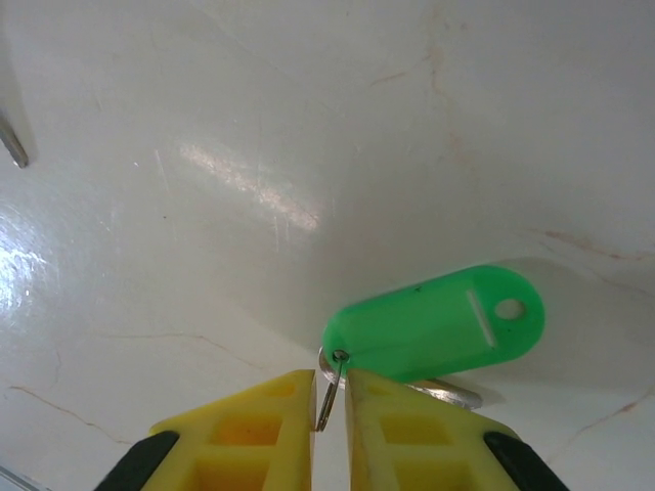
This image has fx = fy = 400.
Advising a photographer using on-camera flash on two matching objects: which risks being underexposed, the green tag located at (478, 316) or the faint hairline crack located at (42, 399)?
the faint hairline crack
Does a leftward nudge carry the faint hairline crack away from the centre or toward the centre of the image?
away from the centre
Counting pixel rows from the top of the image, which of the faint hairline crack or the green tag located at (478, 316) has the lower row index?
the green tag
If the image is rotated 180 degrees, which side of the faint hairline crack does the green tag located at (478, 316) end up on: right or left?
left
